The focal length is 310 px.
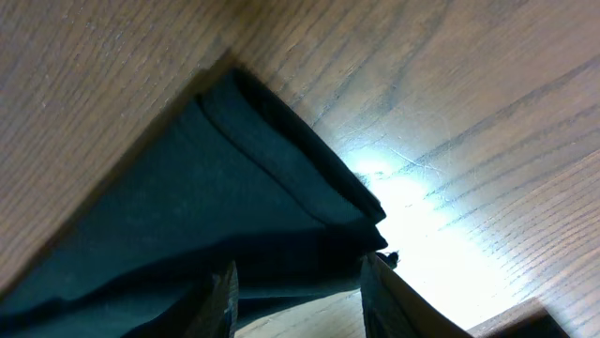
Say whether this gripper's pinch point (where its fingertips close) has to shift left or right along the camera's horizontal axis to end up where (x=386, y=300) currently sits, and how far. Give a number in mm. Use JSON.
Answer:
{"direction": "right", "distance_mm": 20}

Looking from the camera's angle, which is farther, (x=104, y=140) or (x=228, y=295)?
(x=104, y=140)

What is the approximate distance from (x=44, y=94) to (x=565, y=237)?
0.317 meters

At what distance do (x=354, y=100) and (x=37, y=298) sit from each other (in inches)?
9.89

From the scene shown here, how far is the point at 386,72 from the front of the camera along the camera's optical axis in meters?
0.151

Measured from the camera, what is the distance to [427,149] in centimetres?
16.9

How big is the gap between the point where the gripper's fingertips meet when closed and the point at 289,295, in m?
0.120

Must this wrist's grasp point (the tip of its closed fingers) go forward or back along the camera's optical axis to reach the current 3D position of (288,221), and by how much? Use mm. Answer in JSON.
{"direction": "forward", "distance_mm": 89}

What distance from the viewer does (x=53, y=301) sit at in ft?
0.691

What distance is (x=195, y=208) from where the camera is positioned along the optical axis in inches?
7.01

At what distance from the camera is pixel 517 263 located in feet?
0.668

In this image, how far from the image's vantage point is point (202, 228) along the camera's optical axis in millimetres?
186

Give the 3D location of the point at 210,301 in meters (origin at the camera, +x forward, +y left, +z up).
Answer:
(0.067, 0.019, -0.030)

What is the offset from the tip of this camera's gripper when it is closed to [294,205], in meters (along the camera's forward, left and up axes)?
(0.083, 0.001, 0.013)

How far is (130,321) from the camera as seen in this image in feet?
0.692

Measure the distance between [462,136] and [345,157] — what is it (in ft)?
0.212

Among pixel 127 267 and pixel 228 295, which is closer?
pixel 228 295

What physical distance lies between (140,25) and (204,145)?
0.207ft

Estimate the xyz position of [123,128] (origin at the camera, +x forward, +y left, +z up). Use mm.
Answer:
(163, 94, 21)

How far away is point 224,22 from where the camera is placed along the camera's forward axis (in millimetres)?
141

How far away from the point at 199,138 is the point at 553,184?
0.675ft

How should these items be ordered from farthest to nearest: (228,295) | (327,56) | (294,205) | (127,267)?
(127,267), (294,205), (327,56), (228,295)

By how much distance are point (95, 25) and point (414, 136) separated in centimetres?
16.9

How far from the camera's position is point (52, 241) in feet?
0.640

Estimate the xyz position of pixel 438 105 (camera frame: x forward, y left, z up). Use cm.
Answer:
(15.8, -7.4, 3.2)

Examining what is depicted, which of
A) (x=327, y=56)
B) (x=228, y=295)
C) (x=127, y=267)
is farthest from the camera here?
(x=127, y=267)
